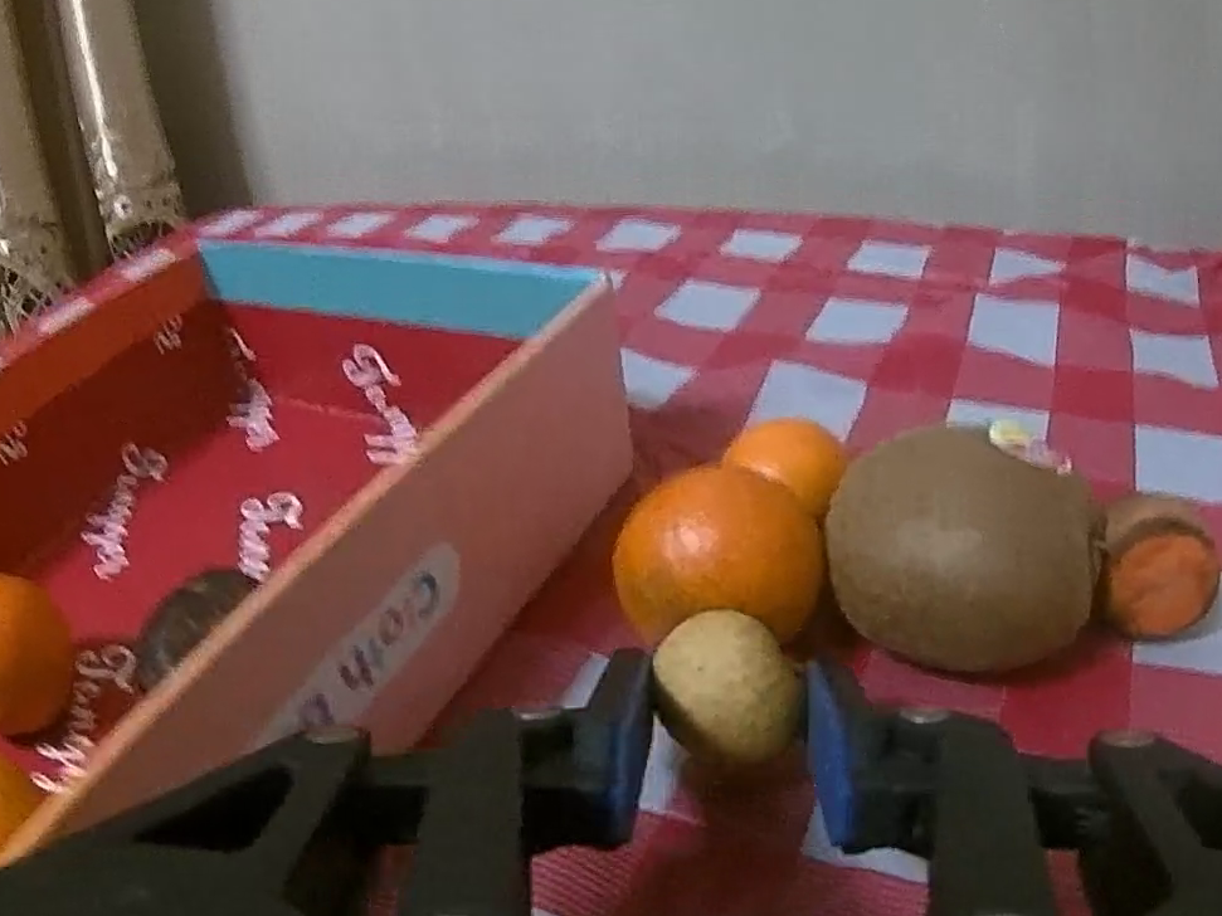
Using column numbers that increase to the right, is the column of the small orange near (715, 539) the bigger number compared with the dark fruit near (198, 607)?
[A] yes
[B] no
[A] yes
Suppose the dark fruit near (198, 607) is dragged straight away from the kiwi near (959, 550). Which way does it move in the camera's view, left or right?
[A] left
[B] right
[A] left
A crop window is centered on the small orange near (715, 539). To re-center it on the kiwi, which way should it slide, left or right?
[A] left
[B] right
[B] right
